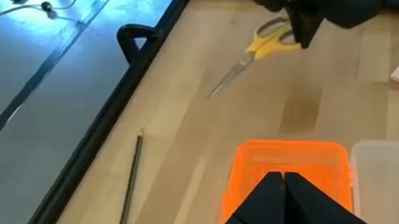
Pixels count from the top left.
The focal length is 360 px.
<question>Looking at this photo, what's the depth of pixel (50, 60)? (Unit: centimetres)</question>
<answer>It's 224.7cm away.</answer>
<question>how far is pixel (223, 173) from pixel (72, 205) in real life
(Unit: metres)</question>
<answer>About 0.195m, straight-line.</answer>
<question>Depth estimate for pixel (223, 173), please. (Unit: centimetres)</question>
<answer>Roughly 45.2cm from the viewpoint.</answer>
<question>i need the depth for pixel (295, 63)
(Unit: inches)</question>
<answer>21.9in or so.</answer>
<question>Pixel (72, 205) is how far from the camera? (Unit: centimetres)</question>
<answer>Its depth is about 47.1cm.</answer>
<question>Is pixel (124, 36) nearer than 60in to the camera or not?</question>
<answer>Yes</answer>
